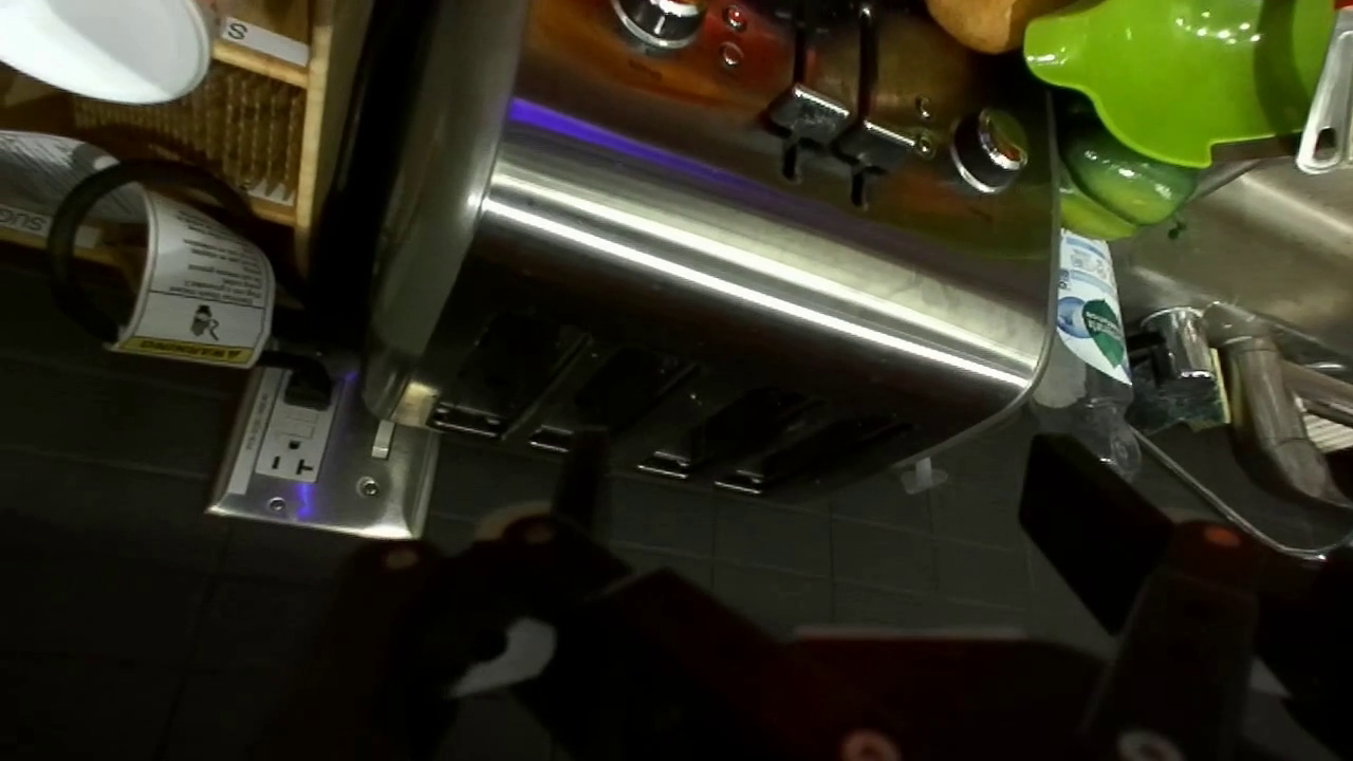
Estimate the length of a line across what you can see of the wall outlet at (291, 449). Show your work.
Actual size ≈ 4.2 cm
Endpoints: (285, 478), (302, 407)
Size in the image = √((302 − 285)² + (478 − 407)²) = 73 px
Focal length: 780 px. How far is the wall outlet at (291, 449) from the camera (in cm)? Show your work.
Distance from the camera = focal length × actual size ÷ size in the image = 780 × 4.2 ÷ 73 = 44.9 cm
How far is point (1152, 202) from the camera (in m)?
0.411
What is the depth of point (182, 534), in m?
0.423
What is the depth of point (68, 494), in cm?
41.4
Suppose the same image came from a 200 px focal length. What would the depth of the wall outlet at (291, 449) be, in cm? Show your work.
Distance from the camera = focal length × actual size ÷ size in the image = 200 × 4.2 ÷ 73 = 11.5 cm
